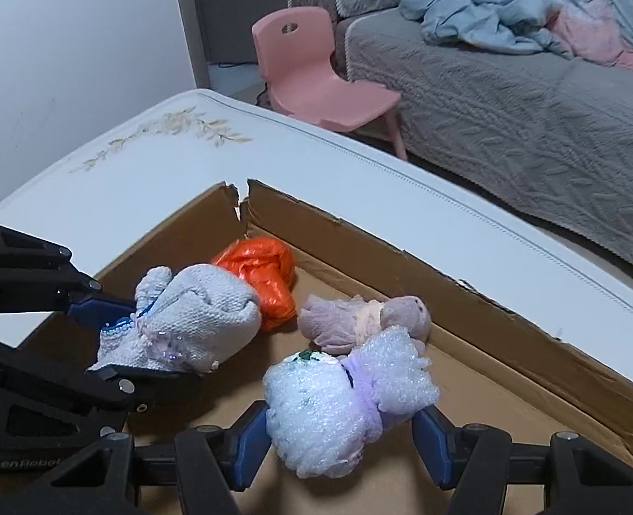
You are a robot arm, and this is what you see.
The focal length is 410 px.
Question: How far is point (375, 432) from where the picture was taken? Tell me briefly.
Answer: Depth: 12.0 cm.

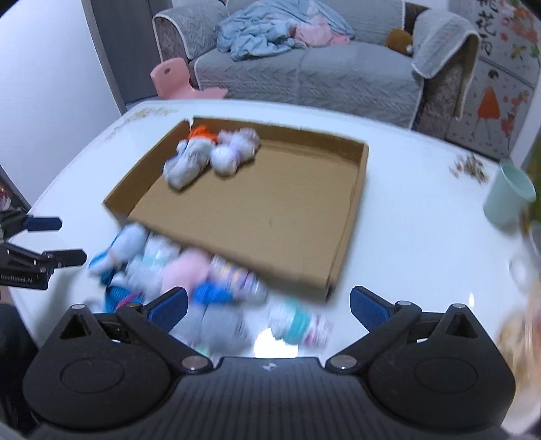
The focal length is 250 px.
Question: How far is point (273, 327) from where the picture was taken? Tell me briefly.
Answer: Depth: 20.1 cm.

